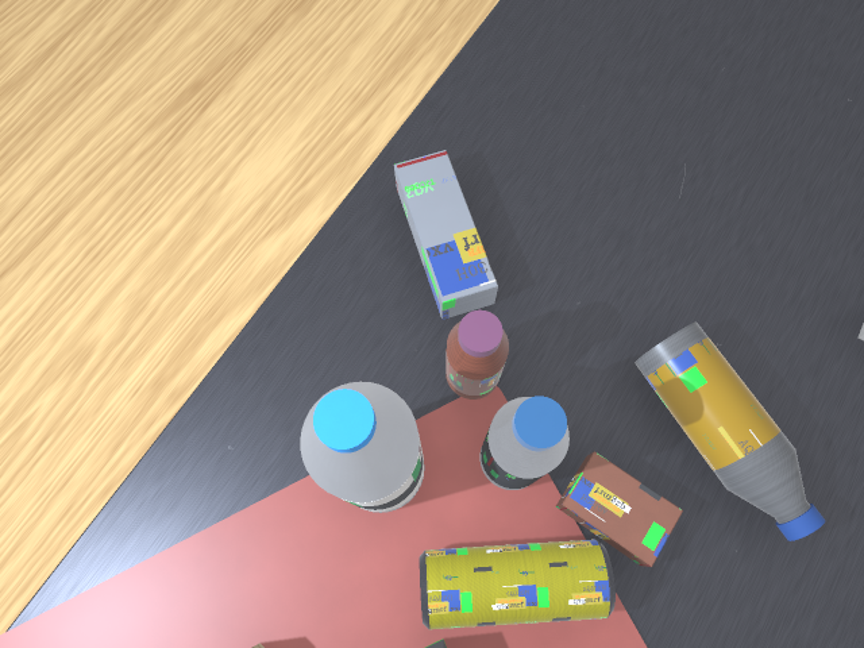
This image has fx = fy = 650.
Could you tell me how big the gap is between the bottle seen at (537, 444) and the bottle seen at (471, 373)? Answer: Around 0.03 m
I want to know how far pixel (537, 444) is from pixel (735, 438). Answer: Around 0.20 m
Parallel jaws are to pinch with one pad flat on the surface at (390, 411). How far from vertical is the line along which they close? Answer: Around 63 degrees
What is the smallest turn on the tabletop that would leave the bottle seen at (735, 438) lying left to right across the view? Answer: Around 59 degrees
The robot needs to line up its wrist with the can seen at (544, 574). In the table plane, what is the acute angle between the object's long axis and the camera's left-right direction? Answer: Around 3 degrees
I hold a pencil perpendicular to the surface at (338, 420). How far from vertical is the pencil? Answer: Around 0 degrees
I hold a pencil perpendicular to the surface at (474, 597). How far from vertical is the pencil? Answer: Around 13 degrees
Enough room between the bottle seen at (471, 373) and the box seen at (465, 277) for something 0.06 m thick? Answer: No
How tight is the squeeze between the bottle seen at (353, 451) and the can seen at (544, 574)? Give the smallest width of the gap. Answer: Around 0.04 m
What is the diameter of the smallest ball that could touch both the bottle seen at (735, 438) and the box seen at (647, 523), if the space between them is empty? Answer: Around 0.04 m
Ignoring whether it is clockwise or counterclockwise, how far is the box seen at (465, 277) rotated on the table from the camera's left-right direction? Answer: Around 72 degrees
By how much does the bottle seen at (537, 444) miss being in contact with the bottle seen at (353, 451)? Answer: Around 0.04 m
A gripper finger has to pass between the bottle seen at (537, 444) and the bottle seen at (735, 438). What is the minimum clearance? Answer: Around 0.10 m
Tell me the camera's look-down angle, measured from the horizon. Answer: Around 71 degrees
